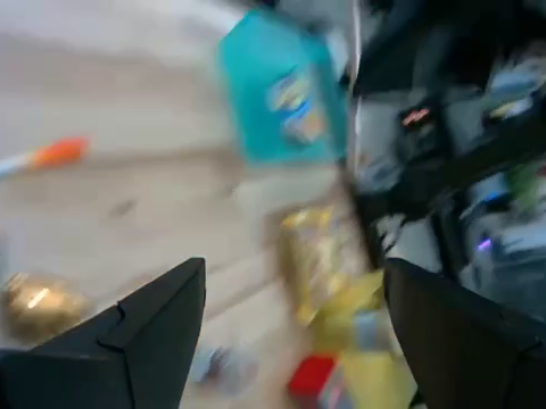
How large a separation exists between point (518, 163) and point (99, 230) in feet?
1.68

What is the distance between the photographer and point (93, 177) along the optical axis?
1.000 feet

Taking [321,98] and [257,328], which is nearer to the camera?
[257,328]

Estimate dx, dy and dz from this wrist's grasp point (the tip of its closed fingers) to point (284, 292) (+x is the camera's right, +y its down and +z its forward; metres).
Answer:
(0.008, 0.095, 0.372)

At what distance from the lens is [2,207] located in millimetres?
246

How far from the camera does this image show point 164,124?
0.38 m

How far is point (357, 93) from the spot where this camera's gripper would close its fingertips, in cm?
12.2

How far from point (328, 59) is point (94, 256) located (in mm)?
529

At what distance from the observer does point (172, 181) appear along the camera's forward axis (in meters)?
0.37

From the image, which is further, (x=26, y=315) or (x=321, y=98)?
(x=321, y=98)

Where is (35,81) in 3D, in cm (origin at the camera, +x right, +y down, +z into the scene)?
(-18.6, -9.7, 28.4)

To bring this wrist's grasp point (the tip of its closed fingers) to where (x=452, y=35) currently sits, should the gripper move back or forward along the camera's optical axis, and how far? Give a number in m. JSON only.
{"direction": "forward", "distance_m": 0.078}

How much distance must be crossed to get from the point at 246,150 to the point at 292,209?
12.2 centimetres

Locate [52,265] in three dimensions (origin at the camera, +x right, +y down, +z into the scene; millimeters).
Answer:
(-161, 44, 263)

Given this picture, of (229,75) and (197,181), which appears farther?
(229,75)

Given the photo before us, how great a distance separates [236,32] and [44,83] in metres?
0.24

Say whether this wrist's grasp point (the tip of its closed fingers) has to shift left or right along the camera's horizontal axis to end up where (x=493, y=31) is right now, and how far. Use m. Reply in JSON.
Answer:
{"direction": "right", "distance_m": 0.101}

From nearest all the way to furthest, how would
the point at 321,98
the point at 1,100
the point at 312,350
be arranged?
the point at 1,100 < the point at 312,350 < the point at 321,98

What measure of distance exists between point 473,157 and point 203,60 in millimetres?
400

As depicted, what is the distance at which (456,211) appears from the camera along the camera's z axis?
42.88 inches

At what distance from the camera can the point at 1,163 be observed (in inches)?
9.86

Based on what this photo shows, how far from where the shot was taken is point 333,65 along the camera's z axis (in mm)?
657

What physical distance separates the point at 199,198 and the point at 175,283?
317 mm

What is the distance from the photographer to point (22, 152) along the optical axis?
0.26 meters

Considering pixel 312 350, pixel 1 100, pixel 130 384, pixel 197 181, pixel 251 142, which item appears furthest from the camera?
pixel 312 350

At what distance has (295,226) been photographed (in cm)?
47.8

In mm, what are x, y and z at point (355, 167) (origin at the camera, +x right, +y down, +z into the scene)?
(161, -72, 728)
